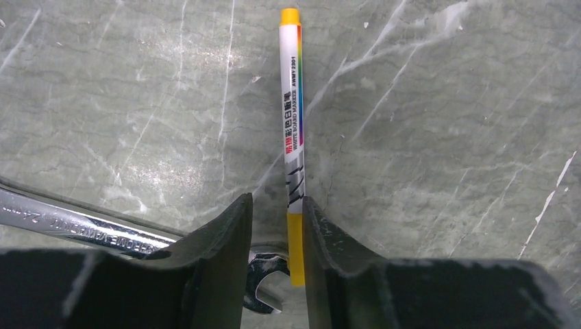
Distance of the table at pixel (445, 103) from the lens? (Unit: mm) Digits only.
166
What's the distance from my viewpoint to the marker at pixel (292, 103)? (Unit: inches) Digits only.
5.9
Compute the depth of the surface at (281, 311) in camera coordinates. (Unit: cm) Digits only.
18.7
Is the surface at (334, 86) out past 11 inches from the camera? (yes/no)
no
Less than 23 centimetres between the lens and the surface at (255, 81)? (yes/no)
yes
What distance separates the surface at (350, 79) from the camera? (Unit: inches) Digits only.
6.1
